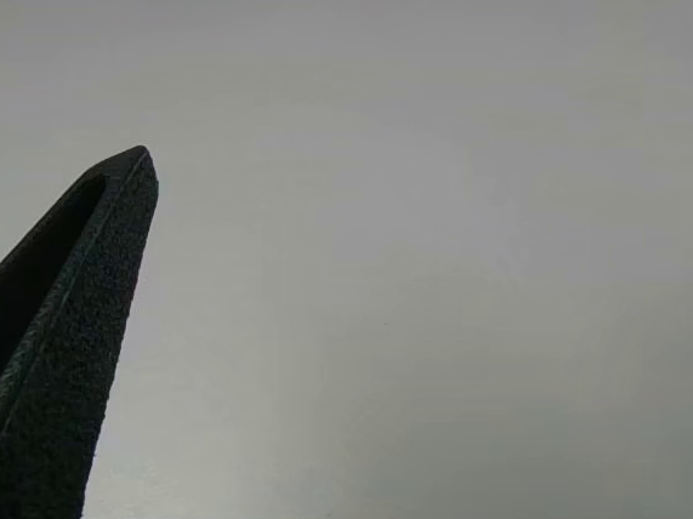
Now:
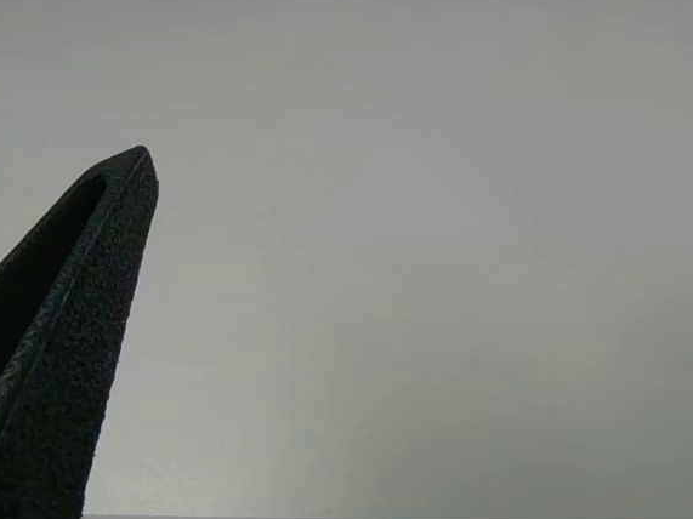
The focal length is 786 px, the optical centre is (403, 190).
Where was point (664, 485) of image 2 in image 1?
[665, 489]
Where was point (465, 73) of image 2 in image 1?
[464, 72]
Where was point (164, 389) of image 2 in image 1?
[162, 392]
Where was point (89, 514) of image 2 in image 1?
[87, 517]
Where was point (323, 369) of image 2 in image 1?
[322, 371]
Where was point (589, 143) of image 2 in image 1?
[589, 143]
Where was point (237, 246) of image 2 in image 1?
[235, 247]
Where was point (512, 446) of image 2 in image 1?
[513, 450]
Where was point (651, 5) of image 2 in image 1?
[651, 4]
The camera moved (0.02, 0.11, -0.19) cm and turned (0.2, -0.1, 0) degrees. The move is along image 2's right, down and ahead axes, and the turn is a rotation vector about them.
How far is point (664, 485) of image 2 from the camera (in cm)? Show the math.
Match in image 1: (665, 489)
Lens distortion: small
Corrected for the turn = (665, 489) rotated by (-0.2, 0.1, 0) degrees = (667, 492)
Disparity in y = 492 - 485 = 7 px, too small to triangulate
Depth by eye: about 22.2 cm
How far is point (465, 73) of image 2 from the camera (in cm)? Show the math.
Match in image 1: (464, 72)
Lens distortion: small
Corrected for the turn = (464, 72) rotated by (-0.2, 0.1, 0) degrees = (465, 75)
Disparity in y = 75 - 73 = 2 px, too small to triangulate
Depth by eye: about 37.4 cm
